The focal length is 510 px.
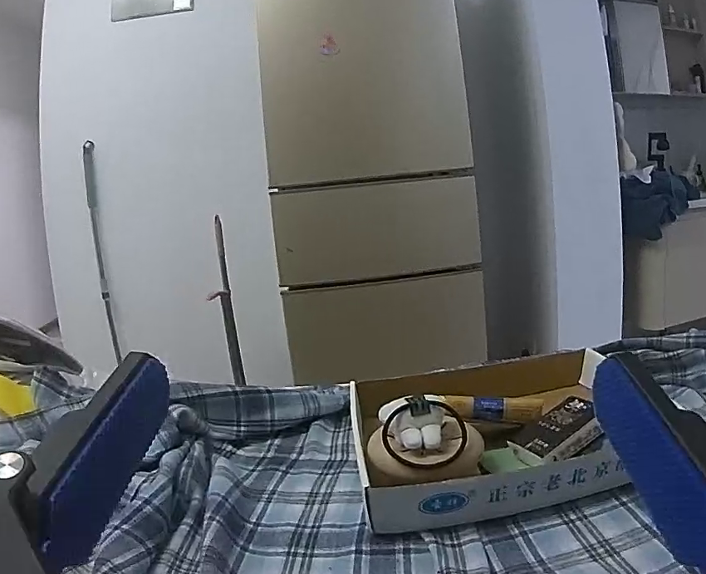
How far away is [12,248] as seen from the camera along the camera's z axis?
2.88 meters

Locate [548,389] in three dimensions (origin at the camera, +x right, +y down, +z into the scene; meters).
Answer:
(0.192, 0.107, 0.477)

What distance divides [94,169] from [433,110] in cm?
121.8

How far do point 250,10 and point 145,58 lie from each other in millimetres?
416

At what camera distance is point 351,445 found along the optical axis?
1.433 feet

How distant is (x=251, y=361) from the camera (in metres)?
1.79

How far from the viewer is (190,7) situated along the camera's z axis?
1.56 meters

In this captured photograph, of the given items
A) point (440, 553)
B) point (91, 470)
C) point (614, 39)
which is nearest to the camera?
point (91, 470)

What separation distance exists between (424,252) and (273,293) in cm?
67.1

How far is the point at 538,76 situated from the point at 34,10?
11.083 ft

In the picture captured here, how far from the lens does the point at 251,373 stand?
5.893ft

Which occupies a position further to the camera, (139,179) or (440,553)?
(139,179)

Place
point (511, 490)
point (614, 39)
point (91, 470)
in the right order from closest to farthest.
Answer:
point (91, 470)
point (511, 490)
point (614, 39)

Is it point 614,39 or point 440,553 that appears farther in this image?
point 614,39

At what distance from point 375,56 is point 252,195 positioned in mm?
708

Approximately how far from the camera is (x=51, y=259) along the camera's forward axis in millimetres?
1682

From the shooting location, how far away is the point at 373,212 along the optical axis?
1.24 m

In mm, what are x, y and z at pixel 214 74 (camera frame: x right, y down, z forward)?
(-490, -720, 1613)

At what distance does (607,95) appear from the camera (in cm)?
129.8

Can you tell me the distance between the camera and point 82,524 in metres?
0.07

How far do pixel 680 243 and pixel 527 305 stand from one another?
1.815 ft

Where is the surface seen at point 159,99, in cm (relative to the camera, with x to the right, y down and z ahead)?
(-68.8, -63.4, 161.2)
